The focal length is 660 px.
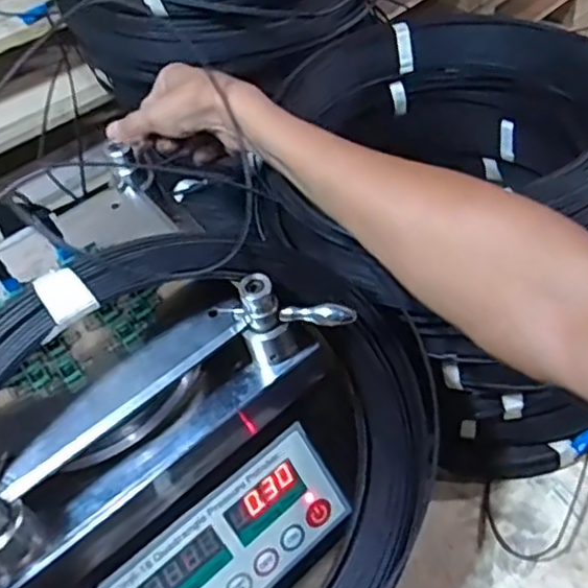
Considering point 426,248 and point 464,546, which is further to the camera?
point 464,546

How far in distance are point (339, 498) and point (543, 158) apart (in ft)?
1.246

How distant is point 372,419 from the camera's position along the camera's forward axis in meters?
0.486

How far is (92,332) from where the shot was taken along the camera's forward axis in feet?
1.435

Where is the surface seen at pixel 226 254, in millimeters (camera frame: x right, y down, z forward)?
(-38, -26, 403)

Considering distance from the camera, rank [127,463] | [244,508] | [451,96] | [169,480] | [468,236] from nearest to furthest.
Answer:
[468,236] < [127,463] < [244,508] < [169,480] < [451,96]

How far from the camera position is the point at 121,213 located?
49.7cm

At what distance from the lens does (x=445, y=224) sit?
13.24 inches

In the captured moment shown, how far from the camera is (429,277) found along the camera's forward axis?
354mm

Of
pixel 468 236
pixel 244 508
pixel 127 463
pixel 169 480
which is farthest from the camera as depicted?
pixel 169 480

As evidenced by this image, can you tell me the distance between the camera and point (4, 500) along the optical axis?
38.6cm

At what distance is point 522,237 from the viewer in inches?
12.44

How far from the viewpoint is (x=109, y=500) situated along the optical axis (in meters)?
0.414

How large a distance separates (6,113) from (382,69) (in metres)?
0.515

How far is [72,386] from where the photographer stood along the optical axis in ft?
1.378

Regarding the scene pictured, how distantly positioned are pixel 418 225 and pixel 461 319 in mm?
56

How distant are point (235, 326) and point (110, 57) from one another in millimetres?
373

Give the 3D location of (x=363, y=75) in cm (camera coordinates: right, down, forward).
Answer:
(7.0, -21.8, 63.5)

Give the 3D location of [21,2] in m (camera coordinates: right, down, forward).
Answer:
(-0.344, -0.376, 0.859)

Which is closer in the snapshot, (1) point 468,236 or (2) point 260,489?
(1) point 468,236

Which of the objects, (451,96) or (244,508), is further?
(451,96)

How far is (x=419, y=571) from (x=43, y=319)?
38.5 centimetres

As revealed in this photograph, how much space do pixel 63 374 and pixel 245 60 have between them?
367 mm
